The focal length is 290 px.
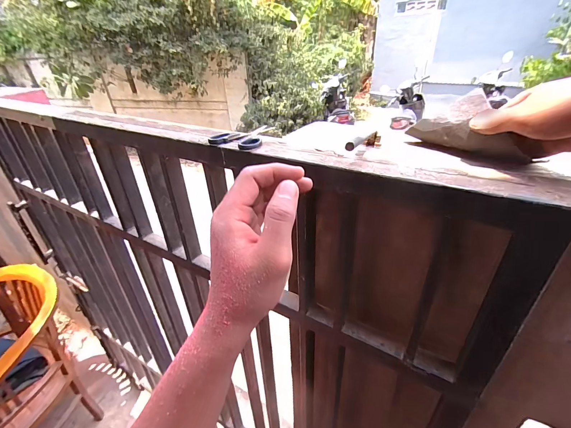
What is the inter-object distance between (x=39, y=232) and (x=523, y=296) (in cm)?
161.0

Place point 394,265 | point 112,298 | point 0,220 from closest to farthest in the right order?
point 394,265 → point 112,298 → point 0,220

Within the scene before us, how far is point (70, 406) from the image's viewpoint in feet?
4.721

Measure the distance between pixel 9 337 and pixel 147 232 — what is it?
1.608 m

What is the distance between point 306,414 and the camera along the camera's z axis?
0.746 m

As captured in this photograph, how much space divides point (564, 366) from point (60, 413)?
1.943 m

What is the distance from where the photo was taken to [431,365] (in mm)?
419

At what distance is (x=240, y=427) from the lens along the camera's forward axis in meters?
1.117

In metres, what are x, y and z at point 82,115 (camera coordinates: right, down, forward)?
(-0.482, -0.233, 0.683)

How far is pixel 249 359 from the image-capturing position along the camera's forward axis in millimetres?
790

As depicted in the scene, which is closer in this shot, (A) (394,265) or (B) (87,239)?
(A) (394,265)

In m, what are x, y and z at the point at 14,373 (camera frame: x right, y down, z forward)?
(-1.245, 0.733, 1.321)

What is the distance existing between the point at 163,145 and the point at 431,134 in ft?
1.405

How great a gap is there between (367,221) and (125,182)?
56.7cm

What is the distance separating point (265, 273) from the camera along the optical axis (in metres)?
0.206

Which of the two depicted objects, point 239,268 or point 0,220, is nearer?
point 239,268

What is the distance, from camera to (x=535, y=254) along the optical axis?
0.884 feet

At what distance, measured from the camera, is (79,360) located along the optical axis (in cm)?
209.6

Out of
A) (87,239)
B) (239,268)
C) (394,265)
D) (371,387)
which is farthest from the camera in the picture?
(87,239)

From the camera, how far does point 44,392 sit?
127.6cm

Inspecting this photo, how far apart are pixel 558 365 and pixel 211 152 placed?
563mm

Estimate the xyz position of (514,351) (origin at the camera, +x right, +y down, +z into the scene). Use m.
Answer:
(0.321, 0.193, 0.403)
